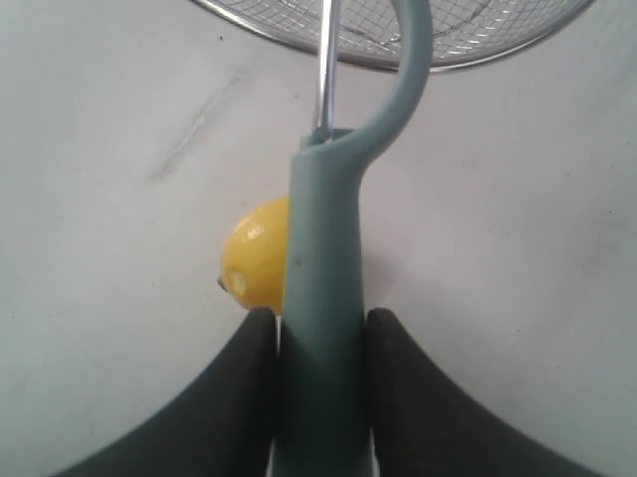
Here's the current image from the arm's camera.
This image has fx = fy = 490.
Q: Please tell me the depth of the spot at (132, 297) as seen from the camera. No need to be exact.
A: 28 cm
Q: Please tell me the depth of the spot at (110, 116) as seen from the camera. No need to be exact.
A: 30 cm
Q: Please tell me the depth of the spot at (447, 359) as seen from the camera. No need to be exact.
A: 25 cm
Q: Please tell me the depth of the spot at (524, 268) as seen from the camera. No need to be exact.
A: 26 cm
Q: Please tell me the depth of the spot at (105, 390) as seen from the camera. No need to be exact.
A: 28 cm
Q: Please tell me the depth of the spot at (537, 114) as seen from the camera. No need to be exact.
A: 27 cm
